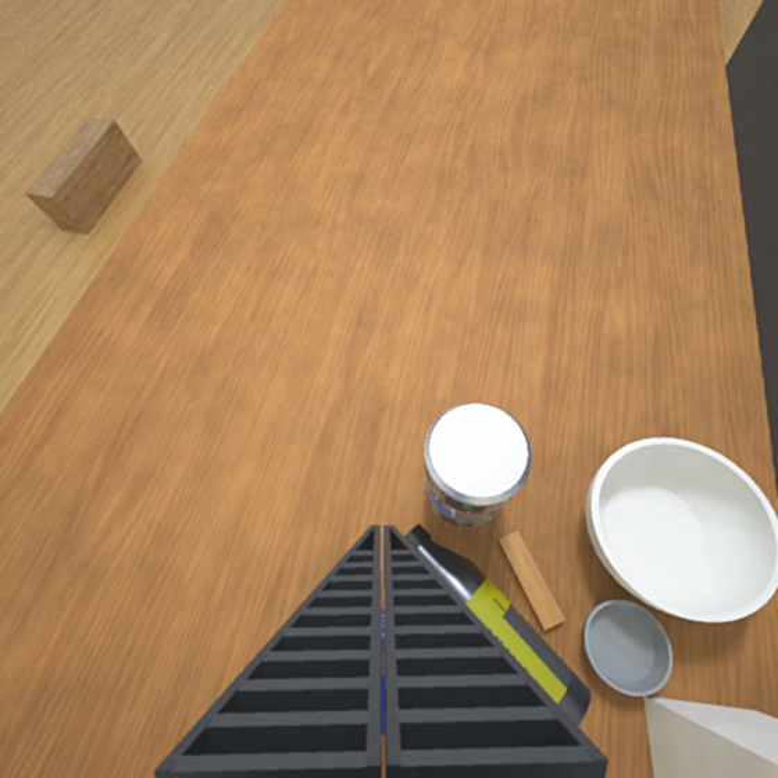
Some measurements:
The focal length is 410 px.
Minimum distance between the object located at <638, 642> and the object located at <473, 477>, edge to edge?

around 0.092 meters

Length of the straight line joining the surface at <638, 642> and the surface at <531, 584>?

around 0.081 meters

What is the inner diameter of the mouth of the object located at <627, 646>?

around 0.053 meters

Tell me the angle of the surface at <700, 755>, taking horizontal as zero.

around 90°

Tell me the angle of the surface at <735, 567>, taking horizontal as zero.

around 61°

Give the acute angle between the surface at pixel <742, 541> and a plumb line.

around 25°

